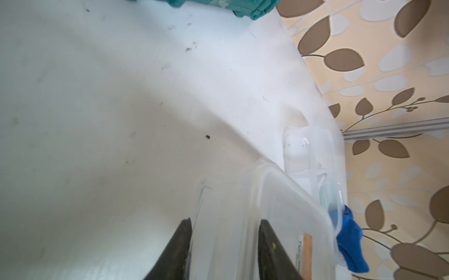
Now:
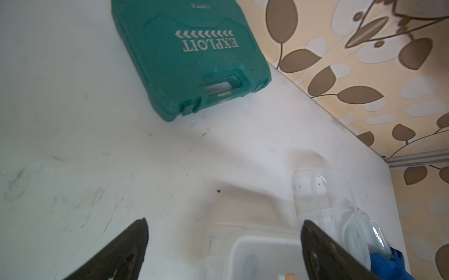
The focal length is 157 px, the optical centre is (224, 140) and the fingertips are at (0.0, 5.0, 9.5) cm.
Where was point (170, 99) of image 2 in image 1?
out of view
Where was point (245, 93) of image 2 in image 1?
[243, 11]
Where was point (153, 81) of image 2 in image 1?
out of view
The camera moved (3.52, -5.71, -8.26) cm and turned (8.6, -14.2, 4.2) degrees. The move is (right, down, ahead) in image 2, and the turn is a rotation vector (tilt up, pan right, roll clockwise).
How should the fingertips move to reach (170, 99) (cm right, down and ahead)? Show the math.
Match in image 1: out of view, so can't triangulate
Estimated depth ≈ 20.4 cm
Right of the camera ≈ -7.0 cm
Down from the camera ≈ -4.9 cm
From the fingertips = (right, down, depth) − fingertips = (-7.0, -4.9, 20.4) − (0.0, 5.0, 9.5) = (-7.0, -9.9, 10.9) cm
Between the fingers? no
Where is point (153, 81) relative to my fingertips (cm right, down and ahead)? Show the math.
Match in image 1: out of view, so can't triangulate
Estimated depth ≈ 20.2 cm
Right of the camera ≈ -9.2 cm
Down from the camera ≈ -7.1 cm
From the fingertips = (right, down, depth) − fingertips = (-9.2, -7.1, 20.2) − (0.0, 5.0, 9.5) = (-9.2, -12.1, 10.7) cm
Between the fingers? no
